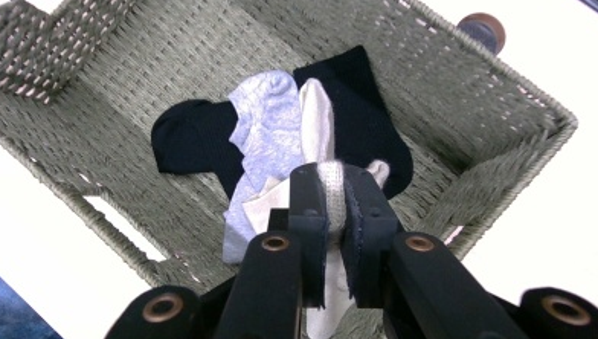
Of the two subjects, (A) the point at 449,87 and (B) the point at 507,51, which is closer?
(A) the point at 449,87

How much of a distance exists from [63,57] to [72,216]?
16.3cm

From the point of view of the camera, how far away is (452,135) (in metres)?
0.318

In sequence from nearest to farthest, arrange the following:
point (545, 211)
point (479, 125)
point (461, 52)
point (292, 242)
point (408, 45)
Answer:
point (292, 242)
point (461, 52)
point (408, 45)
point (479, 125)
point (545, 211)

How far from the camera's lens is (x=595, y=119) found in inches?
12.38

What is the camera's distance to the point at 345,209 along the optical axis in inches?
3.84

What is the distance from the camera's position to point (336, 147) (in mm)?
319

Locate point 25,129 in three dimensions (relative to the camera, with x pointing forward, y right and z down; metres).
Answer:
(0.273, -0.227, -0.034)

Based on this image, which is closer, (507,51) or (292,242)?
(292,242)

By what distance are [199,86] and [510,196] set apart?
0.291m

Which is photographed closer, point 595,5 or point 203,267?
point 203,267

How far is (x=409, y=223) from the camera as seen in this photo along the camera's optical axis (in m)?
0.318

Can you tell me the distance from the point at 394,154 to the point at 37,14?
33.3 centimetres

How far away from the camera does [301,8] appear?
33.3cm

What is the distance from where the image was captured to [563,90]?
1.045 feet

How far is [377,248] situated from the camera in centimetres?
8.0

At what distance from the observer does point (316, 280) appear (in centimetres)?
8.2

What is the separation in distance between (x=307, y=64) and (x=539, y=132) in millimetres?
206

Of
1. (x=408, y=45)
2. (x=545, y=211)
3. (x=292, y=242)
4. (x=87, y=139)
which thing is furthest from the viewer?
(x=87, y=139)

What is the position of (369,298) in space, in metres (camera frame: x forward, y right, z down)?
(0.083, 0.018, 0.032)

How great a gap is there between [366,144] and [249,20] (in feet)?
0.577

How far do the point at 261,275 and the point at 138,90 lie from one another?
0.343 meters

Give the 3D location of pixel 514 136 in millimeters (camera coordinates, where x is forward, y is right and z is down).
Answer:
(253, 165, -25)
